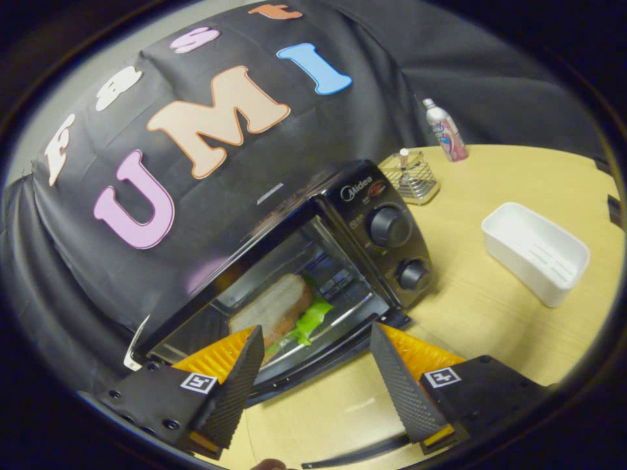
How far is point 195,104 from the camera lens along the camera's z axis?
0.432m

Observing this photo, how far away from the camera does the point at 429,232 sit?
0.316m

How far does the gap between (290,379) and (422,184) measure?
1.378 feet

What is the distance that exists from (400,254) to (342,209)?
7.4cm

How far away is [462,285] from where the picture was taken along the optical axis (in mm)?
206

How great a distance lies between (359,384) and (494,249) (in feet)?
0.776

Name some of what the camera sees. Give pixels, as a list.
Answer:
- black toaster oven (313,261)
- pale wooden table (502,326)

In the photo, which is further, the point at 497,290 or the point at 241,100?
the point at 241,100

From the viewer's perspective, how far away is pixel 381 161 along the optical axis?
692mm

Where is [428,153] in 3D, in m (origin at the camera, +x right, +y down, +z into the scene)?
(0.362, -0.303, 0.563)

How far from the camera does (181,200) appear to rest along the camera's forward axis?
520mm

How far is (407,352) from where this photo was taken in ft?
0.295

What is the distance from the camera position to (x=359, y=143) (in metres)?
0.649

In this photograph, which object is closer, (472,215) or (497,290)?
(497,290)

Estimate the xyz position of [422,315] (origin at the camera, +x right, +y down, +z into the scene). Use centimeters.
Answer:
(12.7, 10.7, 21.0)

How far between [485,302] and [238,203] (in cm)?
60.8

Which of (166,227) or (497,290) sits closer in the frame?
(497,290)

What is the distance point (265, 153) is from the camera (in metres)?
0.564
